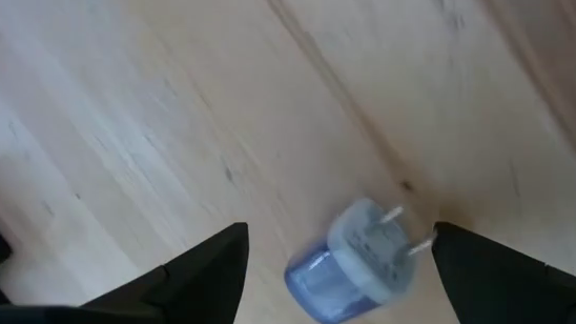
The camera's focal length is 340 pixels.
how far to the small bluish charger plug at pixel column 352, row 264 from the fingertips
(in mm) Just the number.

17

